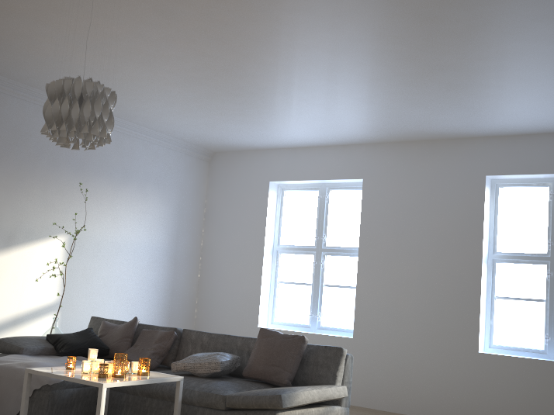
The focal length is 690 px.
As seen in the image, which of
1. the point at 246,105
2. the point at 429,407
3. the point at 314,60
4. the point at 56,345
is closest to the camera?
the point at 314,60

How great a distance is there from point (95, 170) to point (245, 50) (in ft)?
9.14

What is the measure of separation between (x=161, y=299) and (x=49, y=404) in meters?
3.39

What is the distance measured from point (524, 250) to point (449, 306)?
91 cm

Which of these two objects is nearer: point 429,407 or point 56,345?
point 56,345

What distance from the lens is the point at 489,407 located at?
6.49 metres

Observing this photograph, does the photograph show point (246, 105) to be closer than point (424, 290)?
Yes

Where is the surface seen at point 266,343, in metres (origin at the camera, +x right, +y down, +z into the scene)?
(-0.08, 0.99, 5.03)

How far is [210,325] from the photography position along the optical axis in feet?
27.2

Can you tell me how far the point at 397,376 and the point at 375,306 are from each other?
0.73 meters

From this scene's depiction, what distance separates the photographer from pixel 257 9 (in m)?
4.20

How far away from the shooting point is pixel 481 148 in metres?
6.90

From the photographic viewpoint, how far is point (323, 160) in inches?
308

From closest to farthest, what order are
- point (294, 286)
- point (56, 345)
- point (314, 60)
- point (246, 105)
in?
point (314, 60)
point (56, 345)
point (246, 105)
point (294, 286)

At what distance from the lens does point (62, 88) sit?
3.35 meters

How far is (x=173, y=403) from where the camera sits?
455 cm

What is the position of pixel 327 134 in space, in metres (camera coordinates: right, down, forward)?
(0.53, -0.77, 7.26)

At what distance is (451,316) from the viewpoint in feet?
22.3

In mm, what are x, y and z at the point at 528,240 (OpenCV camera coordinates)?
(2436, 317, 6784)

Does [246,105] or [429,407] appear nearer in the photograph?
[246,105]

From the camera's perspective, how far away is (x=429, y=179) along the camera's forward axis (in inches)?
281

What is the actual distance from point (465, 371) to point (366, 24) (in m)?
3.80

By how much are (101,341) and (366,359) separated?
2.90m
